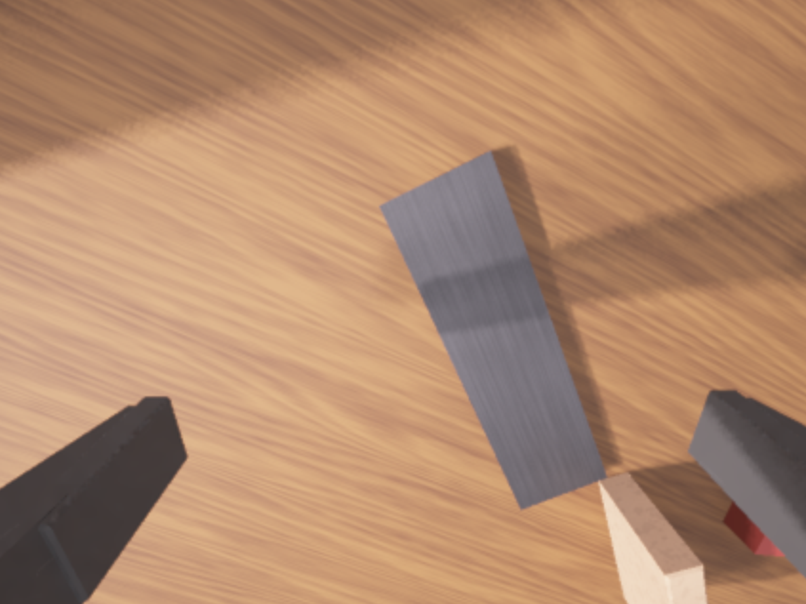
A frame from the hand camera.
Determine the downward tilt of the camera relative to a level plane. 75 degrees
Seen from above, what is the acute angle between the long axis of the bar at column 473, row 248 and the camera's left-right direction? 65 degrees
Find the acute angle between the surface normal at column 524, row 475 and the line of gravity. 0 degrees
